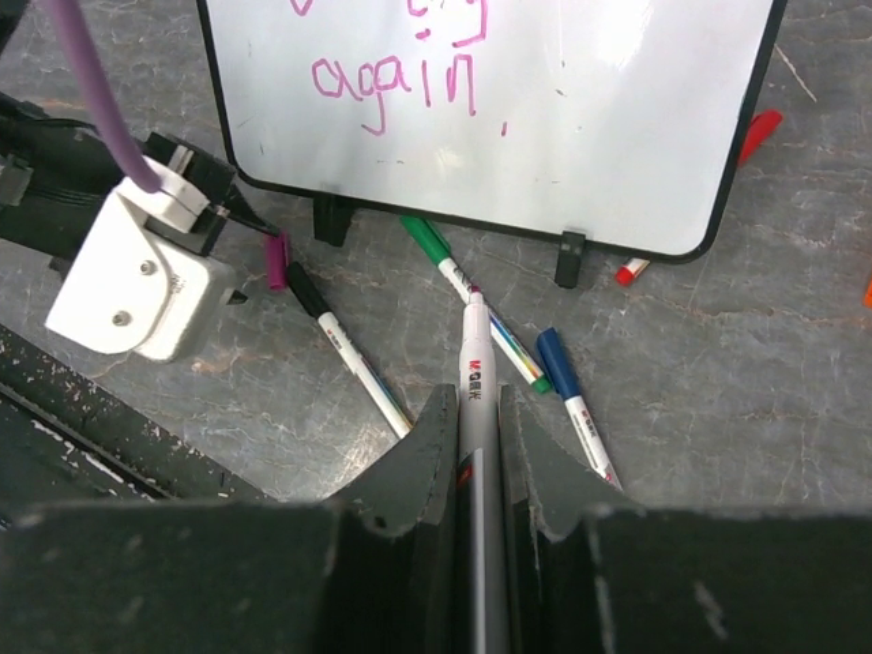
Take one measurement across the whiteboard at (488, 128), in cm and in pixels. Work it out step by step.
Physical span ≈ 29.4 cm
Endpoints: (225, 128), (741, 128)
Span in pixels = 741 - 225 = 516 px
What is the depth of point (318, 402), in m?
0.357
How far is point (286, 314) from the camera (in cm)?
37.4
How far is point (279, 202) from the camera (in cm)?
39.5
